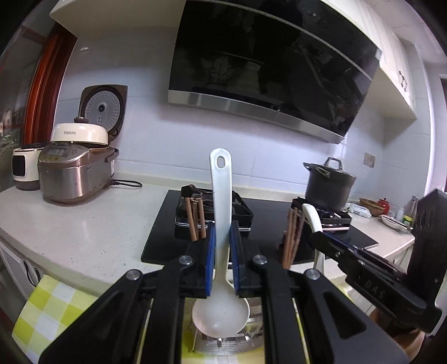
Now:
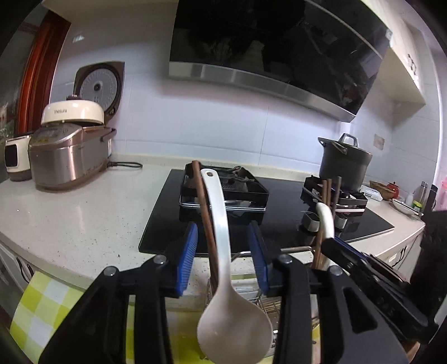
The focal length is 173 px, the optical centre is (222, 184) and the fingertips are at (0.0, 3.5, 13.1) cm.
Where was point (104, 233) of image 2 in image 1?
[110, 245]
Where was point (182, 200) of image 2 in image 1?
[177, 220]
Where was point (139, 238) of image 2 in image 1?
[141, 250]
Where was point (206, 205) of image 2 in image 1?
[194, 226]
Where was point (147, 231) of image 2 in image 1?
[148, 245]
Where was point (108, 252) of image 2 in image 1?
[115, 261]
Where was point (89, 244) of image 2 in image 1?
[98, 253]
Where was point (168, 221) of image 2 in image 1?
[165, 237]
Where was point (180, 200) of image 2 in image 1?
[175, 219]
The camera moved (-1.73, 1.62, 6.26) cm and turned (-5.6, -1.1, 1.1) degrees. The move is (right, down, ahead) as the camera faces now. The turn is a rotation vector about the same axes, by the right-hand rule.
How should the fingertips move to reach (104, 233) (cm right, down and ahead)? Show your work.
Same point in image 1: (110, 245)
Lens distortion: too large to triangulate
Depth ≈ 24.5 cm
Right of the camera ≈ -21.0 cm
Down from the camera ≈ 8.8 cm
Offset = (right, down, depth) − fingertips = (-21.0, 8.8, 24.5) − (0.0, 3.5, 13.1) = (-21.0, 5.3, 11.4) cm
Would closing now pinch that exact spot? no
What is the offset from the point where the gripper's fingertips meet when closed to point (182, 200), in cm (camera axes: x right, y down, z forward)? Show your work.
Same point in image 1: (177, 220)
Lens distortion: small
Corrected for the turn = (177, 220) rotated by (5.6, 1.1, -1.1) degrees = (182, 203)
Parallax in y = 203 − 200 = 3 px, too small to triangulate
Depth ≈ 38.1 cm
Right of the camera ≈ -9.1 cm
Down from the camera ≈ 3.7 cm
Offset = (right, down, depth) − fingertips = (-9.1, 3.7, 38.1) − (0.0, 3.5, 13.1) = (-9.1, 0.2, 25.0) cm
Would closing now pinch that exact spot? no
